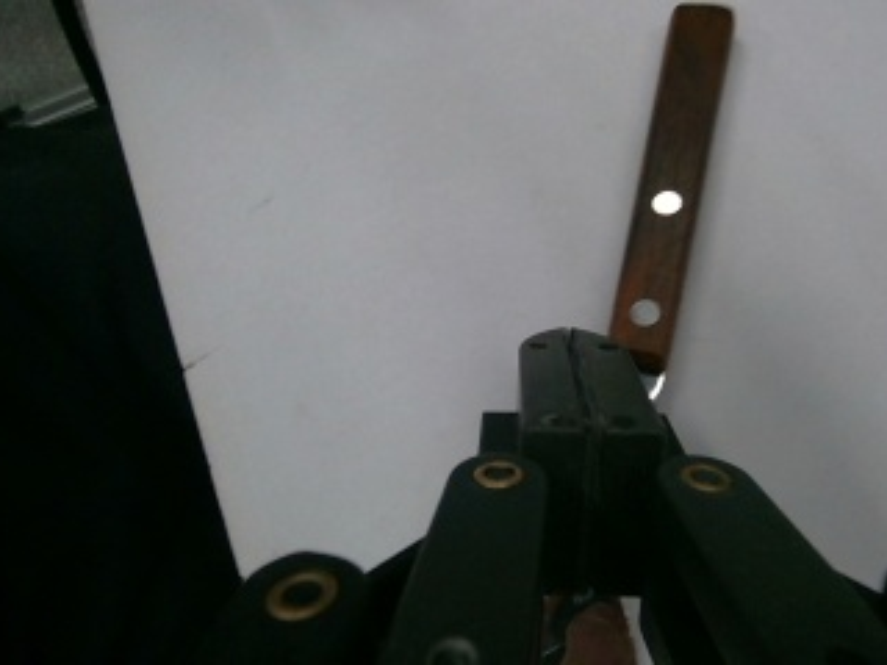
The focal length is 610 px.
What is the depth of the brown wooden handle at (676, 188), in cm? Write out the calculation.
Real span ≈ 1.3 cm
Opposite edges: (641, 181), (700, 193)
Span in pixels = √((700 − 641)² + (193 − 181)²) = 60 px
Distance from the camera = focal length × real span / span in pixels = 610 × 1.3 / 60 = 13.2 cm
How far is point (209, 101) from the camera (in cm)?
17.3
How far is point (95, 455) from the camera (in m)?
0.21
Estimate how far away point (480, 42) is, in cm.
16.8
